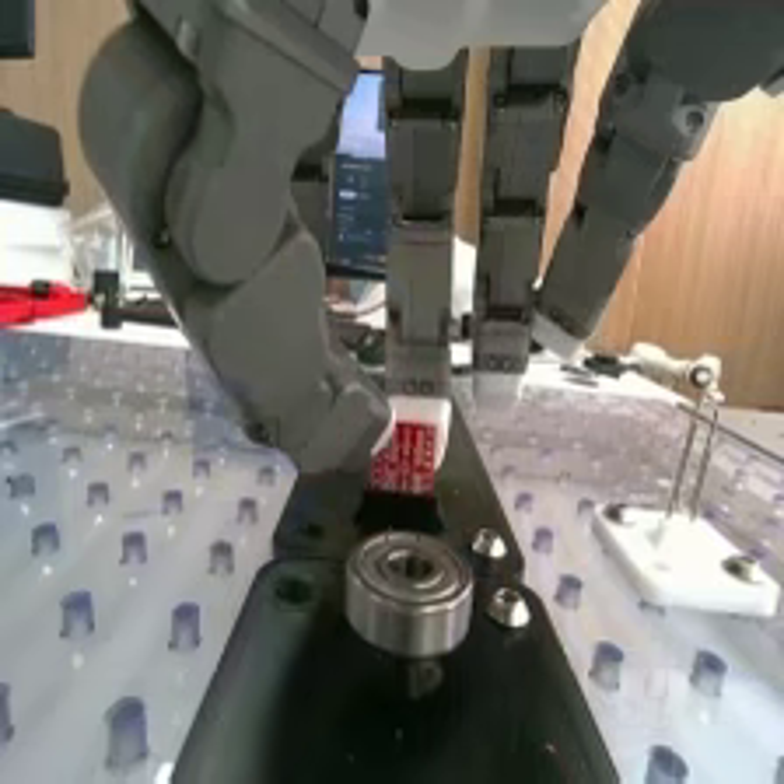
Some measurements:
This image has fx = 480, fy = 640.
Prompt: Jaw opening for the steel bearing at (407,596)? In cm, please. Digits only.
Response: 2.2

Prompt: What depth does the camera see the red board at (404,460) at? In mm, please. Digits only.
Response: 149

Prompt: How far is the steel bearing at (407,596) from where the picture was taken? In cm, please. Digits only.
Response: 8.4

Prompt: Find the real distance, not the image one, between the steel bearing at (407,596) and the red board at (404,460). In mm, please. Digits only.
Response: 66

